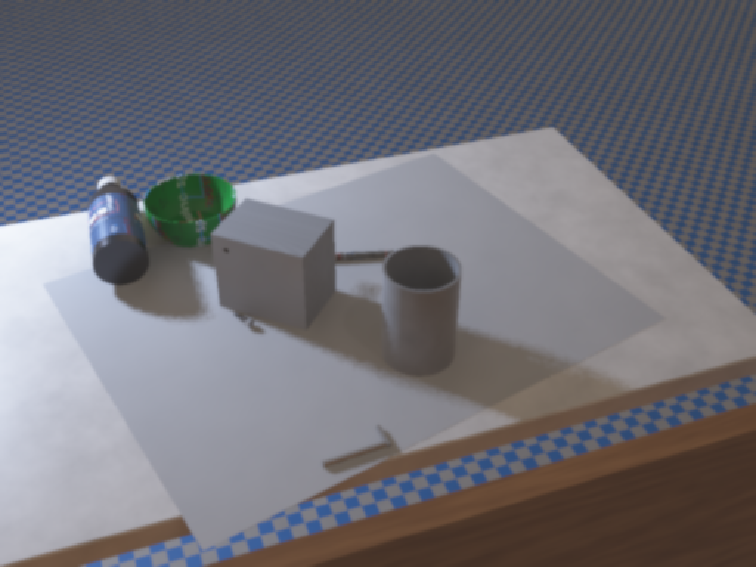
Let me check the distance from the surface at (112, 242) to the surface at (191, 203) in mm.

178 millimeters

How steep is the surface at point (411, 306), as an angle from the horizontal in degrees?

90°

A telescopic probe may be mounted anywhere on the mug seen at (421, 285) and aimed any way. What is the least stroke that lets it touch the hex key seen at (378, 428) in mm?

81 millimeters

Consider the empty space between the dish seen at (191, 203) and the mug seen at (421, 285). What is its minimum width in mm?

237 millimeters

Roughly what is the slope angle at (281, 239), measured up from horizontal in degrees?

0°

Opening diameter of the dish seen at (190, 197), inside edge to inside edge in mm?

112 millimeters

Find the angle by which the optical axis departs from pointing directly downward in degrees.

52°

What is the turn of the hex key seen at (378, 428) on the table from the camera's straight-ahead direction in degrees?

66°

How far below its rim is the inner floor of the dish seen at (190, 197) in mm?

46 millimeters

